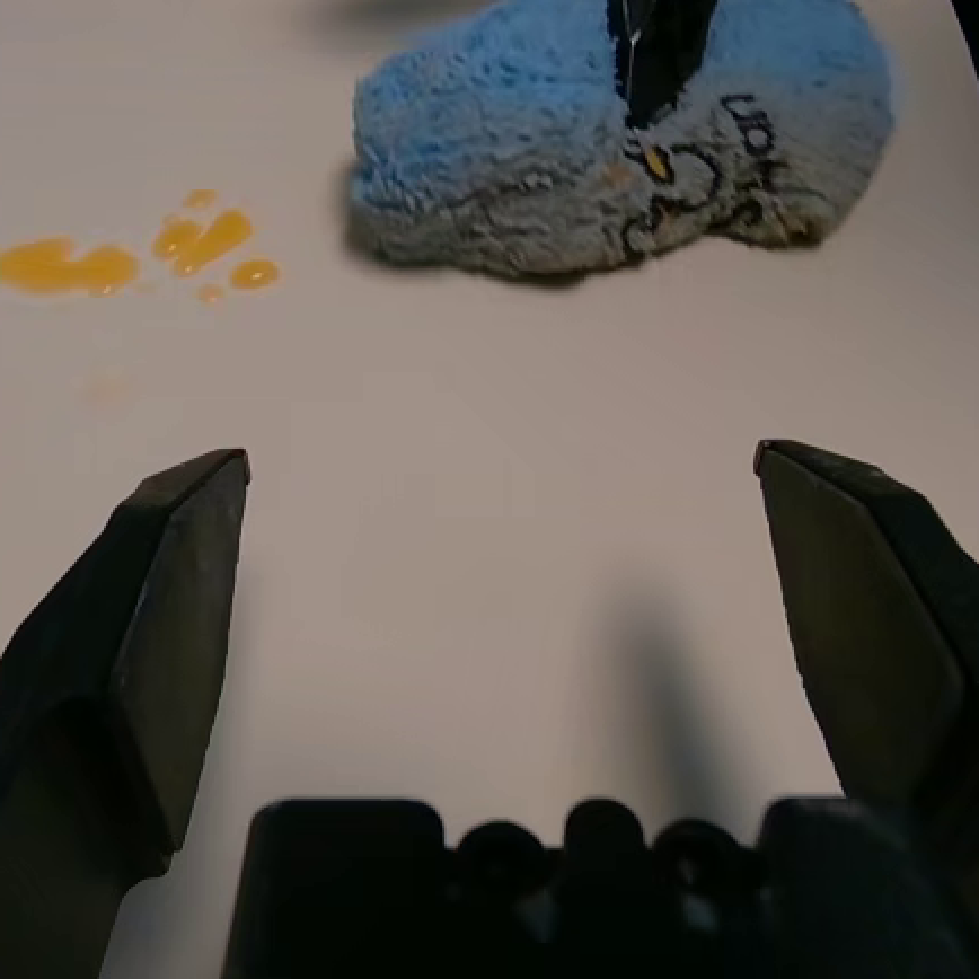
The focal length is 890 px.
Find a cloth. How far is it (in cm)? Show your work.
Pixel: (504, 165)
Endpoints: (358, 149), (889, 84)
Apparent size = √((889 − 358)² + (149 − 84)²) = 535 px
Real size ≈ 14.1 cm
Depth = focal length × real size / apparent size = 890 × 14.1 / 535 = 23.5 cm
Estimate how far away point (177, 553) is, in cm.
9.3
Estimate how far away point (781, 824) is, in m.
0.06
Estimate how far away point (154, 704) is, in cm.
8.2
